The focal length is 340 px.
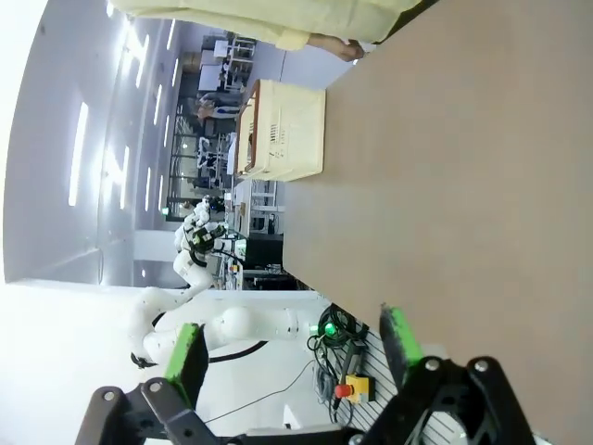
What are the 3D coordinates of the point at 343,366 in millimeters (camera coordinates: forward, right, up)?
(953, 145, -423)

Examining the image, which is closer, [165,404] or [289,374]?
[165,404]

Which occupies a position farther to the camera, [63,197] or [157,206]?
[157,206]

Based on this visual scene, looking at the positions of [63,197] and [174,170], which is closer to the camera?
[63,197]

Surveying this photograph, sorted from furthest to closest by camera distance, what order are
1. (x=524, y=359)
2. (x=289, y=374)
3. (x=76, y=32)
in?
(x=76, y=32) > (x=289, y=374) > (x=524, y=359)

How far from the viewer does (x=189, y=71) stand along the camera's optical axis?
5342mm

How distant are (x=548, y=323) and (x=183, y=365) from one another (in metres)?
0.364

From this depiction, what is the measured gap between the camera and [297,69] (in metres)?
3.867

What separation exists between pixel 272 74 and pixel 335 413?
486.0cm

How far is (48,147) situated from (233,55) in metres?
4.030

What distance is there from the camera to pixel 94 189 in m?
3.631

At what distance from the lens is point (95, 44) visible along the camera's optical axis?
2743mm

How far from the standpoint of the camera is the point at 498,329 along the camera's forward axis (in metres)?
0.347

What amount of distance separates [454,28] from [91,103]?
152.19 inches

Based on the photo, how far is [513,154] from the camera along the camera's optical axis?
13.24 inches

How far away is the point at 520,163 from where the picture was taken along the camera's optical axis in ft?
1.077

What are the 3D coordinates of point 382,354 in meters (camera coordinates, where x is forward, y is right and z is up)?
(0.839, 0.235, -0.342)

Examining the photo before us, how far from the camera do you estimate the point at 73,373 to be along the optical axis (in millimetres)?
1513

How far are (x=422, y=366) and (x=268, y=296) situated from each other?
2173 mm

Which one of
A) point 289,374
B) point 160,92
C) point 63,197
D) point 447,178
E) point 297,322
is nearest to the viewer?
point 447,178

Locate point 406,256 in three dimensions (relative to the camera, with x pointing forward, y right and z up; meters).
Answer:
(0.552, 0.192, -0.047)

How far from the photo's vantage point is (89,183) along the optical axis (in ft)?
11.246

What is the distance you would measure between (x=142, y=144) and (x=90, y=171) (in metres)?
1.635
